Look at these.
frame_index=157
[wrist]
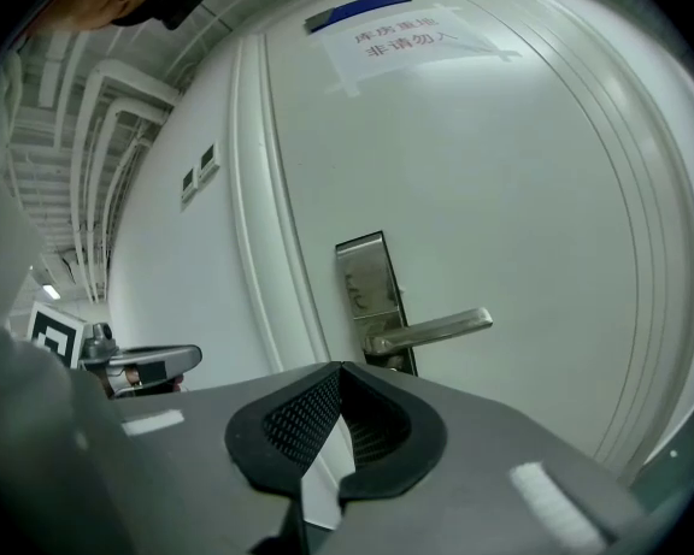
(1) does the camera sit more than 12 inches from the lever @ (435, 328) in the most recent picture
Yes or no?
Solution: no
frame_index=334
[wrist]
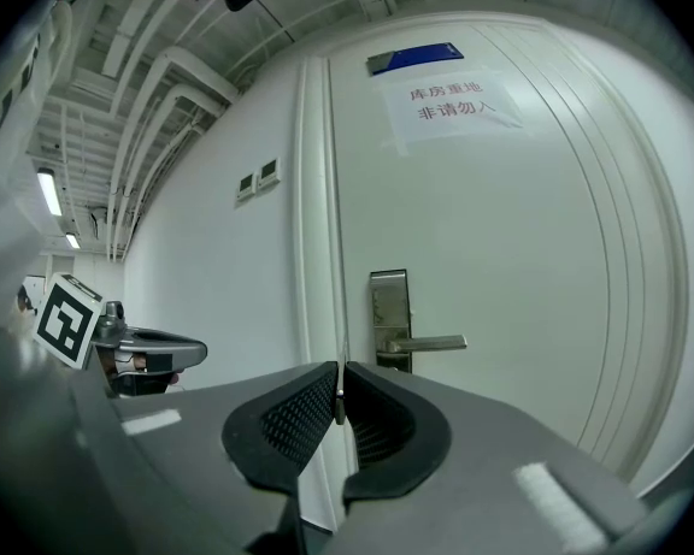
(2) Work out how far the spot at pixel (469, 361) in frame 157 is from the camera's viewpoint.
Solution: 8.0 inches.
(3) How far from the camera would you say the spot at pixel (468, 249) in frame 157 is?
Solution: I'd estimate 7.8 inches.
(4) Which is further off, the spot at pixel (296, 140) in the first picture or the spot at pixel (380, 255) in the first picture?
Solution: The more distant is the spot at pixel (296, 140) in the first picture.
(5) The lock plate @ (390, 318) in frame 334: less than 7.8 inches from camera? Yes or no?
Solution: no
